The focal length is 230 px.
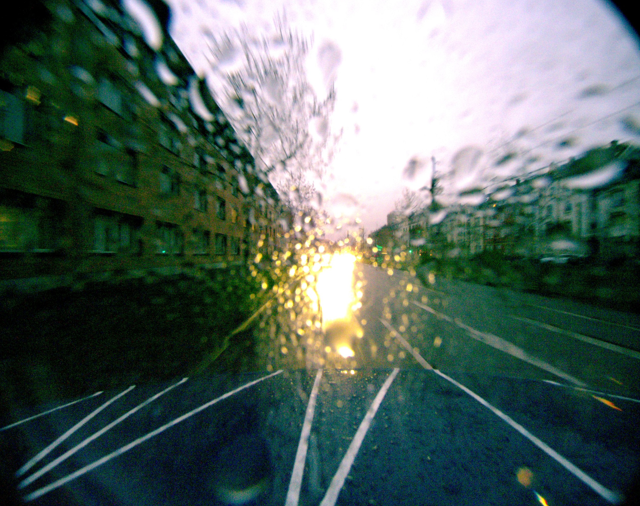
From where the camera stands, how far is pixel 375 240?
3559cm

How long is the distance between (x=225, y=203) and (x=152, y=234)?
1089 centimetres

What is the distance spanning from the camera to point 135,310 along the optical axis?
6.10 m

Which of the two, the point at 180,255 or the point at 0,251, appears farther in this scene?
the point at 180,255

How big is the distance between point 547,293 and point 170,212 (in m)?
19.1

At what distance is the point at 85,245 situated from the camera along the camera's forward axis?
925 centimetres

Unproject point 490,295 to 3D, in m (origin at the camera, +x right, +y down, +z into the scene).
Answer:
(6.51, 1.63, 8.59)

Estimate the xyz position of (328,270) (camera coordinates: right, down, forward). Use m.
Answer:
(0.82, 1.74, 22.78)

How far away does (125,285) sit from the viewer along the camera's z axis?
10.4 meters

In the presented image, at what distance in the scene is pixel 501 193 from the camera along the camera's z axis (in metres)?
55.1

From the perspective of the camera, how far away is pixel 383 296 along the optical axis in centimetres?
888

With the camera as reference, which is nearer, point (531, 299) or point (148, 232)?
point (531, 299)

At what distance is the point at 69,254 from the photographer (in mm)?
8677

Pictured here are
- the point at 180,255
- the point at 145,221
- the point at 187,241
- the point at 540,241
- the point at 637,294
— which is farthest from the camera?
the point at 540,241

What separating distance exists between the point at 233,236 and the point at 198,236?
6006 mm

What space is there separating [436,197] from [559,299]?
431 inches

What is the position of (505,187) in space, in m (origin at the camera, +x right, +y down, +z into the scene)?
(45.22, -15.89, 55.03)

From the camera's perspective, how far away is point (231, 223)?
24.3m

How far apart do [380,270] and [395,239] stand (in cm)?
4325

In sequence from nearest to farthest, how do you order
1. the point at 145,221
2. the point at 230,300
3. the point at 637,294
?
the point at 230,300 < the point at 637,294 < the point at 145,221

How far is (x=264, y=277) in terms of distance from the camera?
47.5 feet

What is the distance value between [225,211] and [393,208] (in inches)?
670

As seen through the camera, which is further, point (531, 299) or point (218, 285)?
point (218, 285)
